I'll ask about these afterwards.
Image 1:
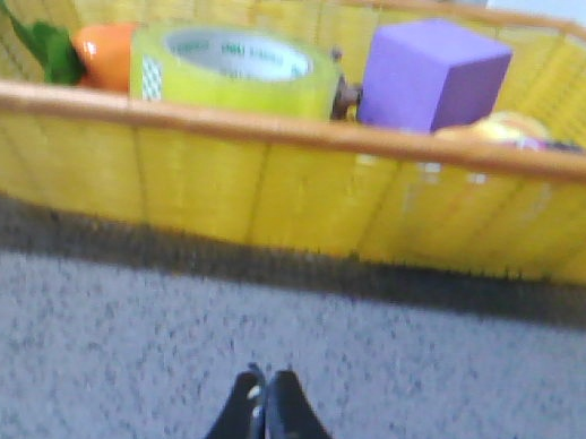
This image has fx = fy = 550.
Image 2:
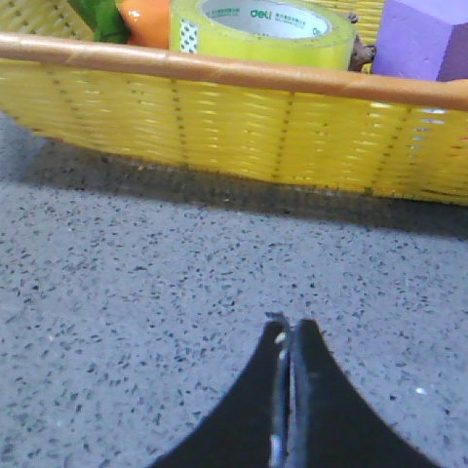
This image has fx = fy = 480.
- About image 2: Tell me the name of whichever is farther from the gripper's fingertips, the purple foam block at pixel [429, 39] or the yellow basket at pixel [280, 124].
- the purple foam block
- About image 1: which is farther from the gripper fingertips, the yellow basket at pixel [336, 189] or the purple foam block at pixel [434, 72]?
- the purple foam block
